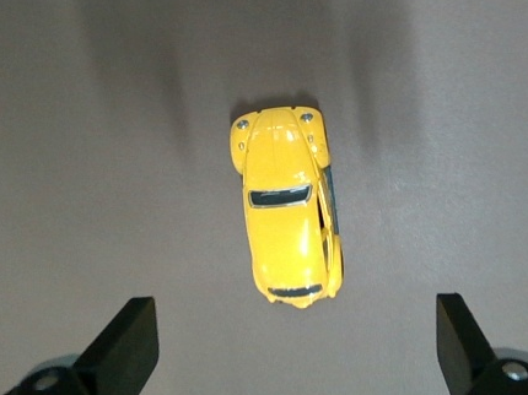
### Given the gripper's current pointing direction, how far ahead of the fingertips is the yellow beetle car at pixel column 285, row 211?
4.3 centimeters.

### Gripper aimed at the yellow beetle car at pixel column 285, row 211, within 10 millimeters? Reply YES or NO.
NO.

